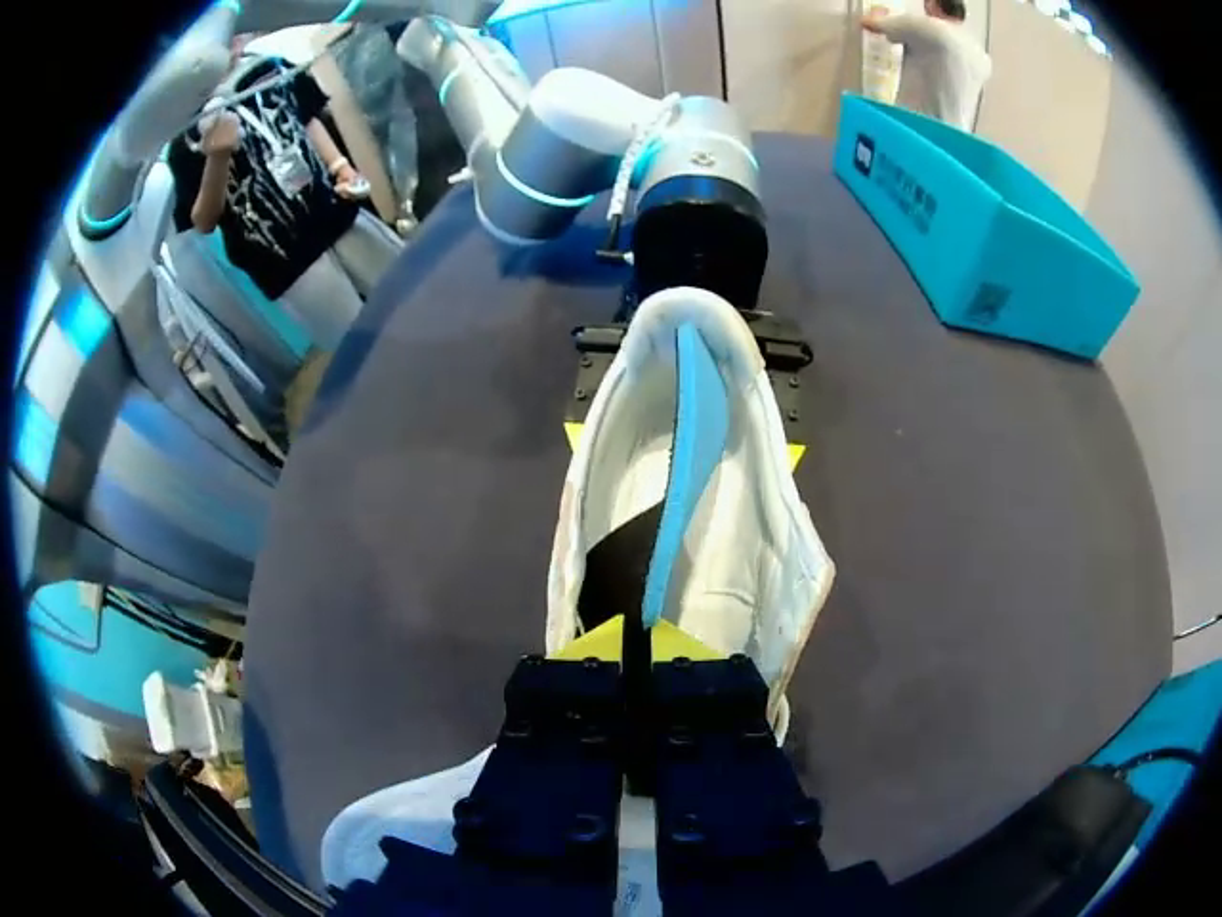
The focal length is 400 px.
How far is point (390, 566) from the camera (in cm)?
23.2
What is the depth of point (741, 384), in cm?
13.6
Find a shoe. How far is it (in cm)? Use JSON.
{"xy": [680, 453], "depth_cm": 11.4}
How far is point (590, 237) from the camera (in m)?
0.37
